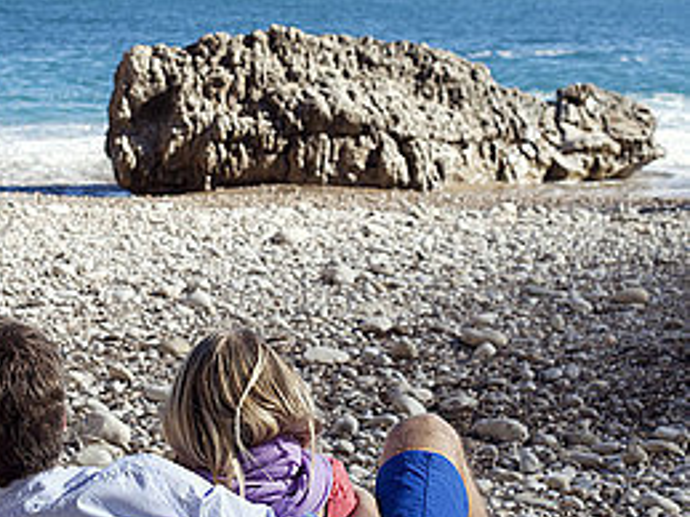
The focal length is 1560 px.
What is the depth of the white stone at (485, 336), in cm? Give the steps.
Endpoints: (457, 336), (507, 339)
Real size ≈ 23.9 cm
Apparent size = sqrt((507 - 457)^2 + (339 - 336)^2) = 50 px
Depth = focal length * real size / apparent size = 1560 * 23.9 / 50 = 745.7 cm
